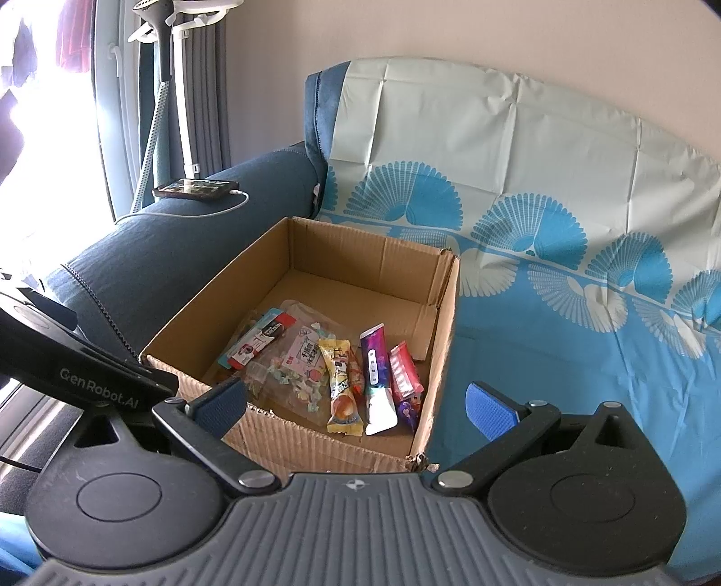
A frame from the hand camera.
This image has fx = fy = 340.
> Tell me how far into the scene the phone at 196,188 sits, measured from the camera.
525 millimeters
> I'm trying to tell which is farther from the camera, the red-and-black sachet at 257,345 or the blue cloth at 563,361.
the blue cloth
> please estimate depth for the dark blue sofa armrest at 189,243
450 millimeters
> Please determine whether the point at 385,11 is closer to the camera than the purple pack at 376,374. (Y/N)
N
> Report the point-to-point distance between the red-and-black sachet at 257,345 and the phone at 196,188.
328 millimeters
